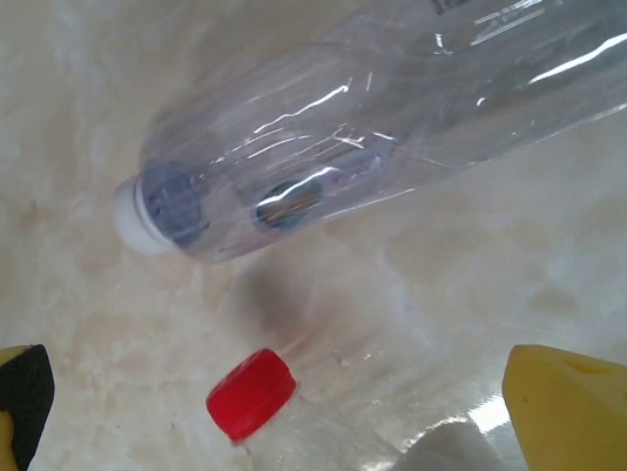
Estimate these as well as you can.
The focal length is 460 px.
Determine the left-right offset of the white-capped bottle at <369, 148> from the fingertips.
Right by 3.5 cm.
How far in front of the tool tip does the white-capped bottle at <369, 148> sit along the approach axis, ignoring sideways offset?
9.3 cm.
